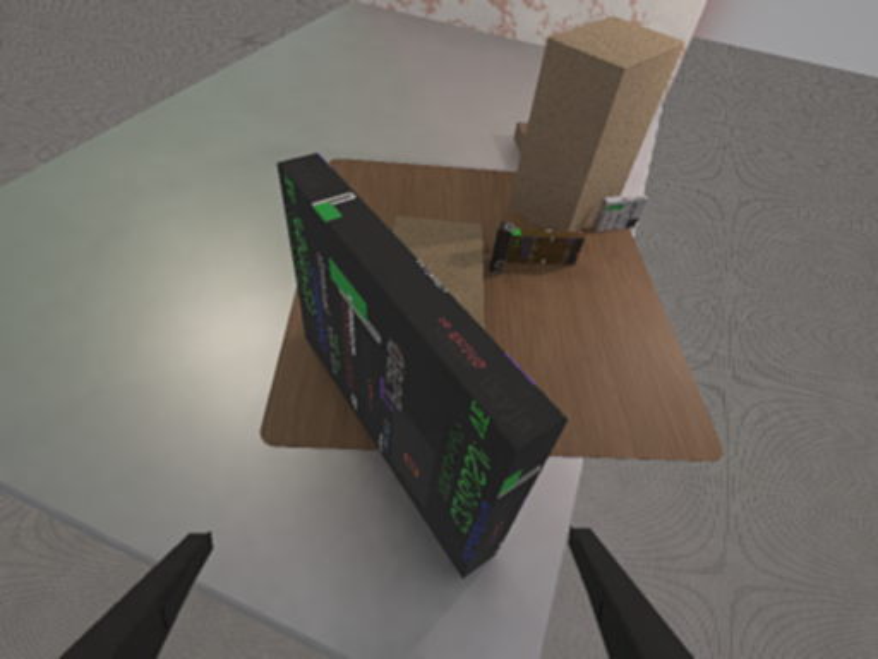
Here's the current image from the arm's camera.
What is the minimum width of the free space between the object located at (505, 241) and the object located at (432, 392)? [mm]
167 mm
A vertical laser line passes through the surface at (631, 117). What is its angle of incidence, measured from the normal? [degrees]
90°
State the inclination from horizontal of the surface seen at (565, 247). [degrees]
90°
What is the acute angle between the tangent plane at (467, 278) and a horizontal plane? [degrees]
0°
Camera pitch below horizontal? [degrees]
48°
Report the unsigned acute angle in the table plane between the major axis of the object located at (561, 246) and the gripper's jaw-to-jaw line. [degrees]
1°
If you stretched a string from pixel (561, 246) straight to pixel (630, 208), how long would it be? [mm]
114 mm
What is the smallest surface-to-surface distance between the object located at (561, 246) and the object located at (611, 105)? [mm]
29 mm
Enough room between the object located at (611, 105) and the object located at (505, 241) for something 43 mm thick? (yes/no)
yes
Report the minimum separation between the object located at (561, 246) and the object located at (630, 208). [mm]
63 mm
